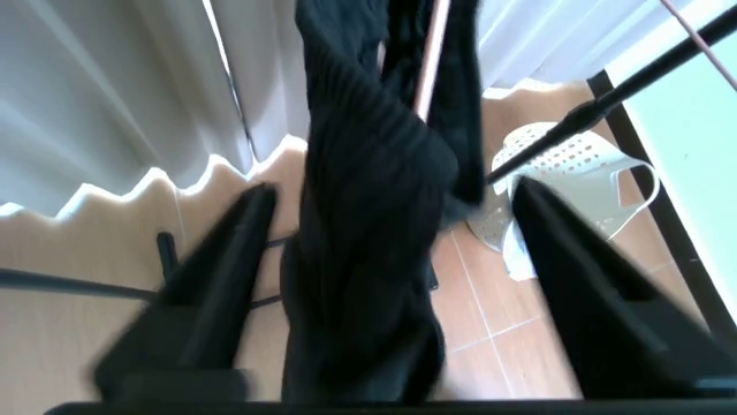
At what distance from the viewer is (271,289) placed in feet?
3.848

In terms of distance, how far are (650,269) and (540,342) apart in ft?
1.797

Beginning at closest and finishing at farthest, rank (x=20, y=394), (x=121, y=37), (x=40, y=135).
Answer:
(x=121, y=37), (x=40, y=135), (x=20, y=394)

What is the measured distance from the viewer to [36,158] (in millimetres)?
895

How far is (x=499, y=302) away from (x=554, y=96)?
2.969 ft

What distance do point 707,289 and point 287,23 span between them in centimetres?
163.7

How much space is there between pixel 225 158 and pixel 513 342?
3.664 feet

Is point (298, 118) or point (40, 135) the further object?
point (298, 118)

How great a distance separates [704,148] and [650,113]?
22.2 centimetres

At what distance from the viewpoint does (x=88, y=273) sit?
3.617 feet

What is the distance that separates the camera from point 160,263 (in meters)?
1.137

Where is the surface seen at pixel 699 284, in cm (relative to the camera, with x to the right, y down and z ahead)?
(120.6, 26.6, 136.0)

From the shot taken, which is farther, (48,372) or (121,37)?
(48,372)

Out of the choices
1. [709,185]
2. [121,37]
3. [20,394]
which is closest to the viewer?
[121,37]

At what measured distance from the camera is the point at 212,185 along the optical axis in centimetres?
123.8

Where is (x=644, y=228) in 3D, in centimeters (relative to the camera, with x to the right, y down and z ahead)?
(107.2, 6.9, 144.8)

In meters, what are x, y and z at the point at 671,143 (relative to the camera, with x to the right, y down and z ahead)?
(1.095, -0.243, 1.344)

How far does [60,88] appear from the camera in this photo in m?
0.709

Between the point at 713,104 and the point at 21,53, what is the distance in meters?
1.776

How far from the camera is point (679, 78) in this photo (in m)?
1.267

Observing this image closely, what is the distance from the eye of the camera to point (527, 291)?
1309 millimetres

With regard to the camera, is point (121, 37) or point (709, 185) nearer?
point (121, 37)

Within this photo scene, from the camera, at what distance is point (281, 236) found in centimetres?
121.4
